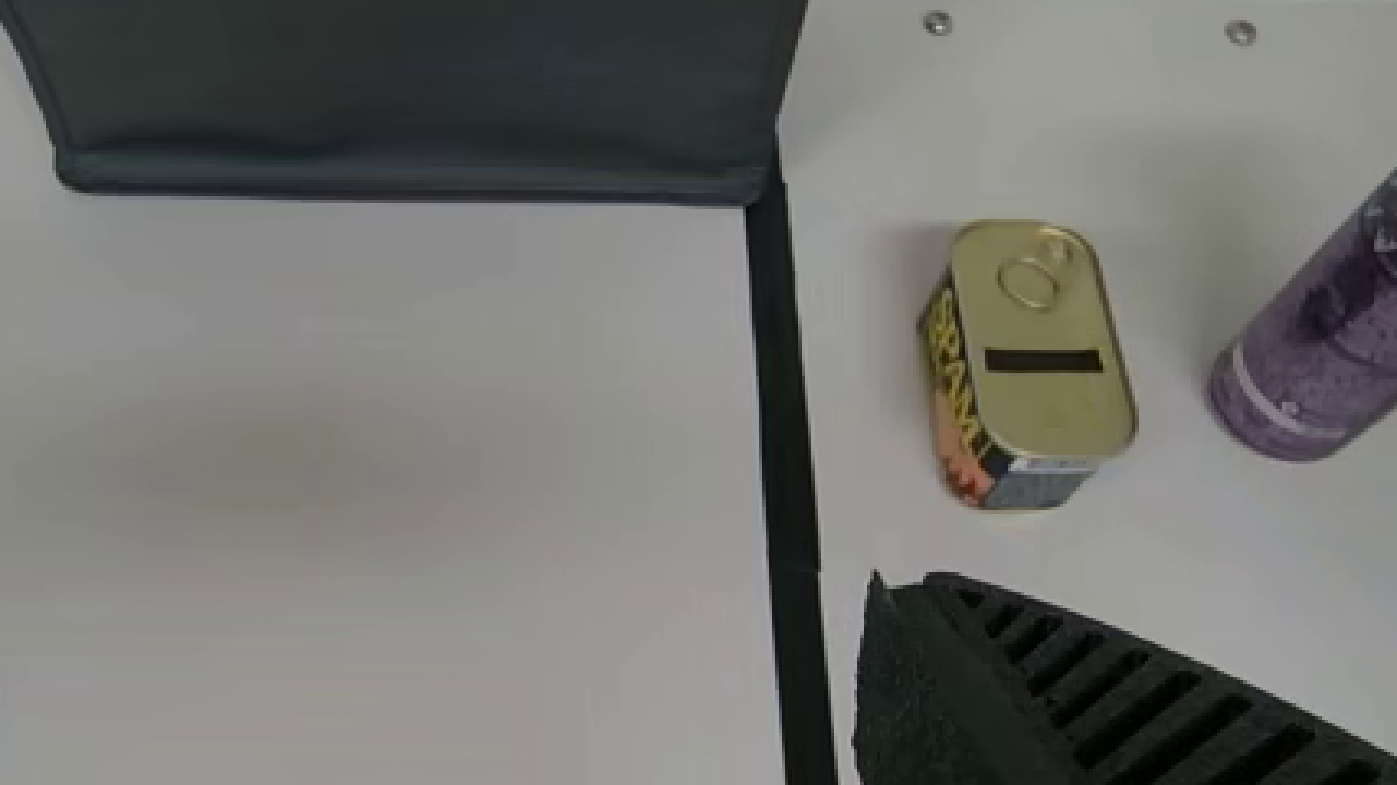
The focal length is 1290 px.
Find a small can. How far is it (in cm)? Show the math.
Location: (1022, 351)
Edge pixels: (1007, 223), (1046, 504)
Apparent size = √((1046 - 1007)² + (504 - 223)²) = 284 px
True size ≈ 10.9 cm
Depth = focal length × true size / apparent size = 1290 × 10.9 / 284 = 49.5 cm
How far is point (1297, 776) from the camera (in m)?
0.08
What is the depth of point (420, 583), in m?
0.47
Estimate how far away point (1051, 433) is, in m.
0.45
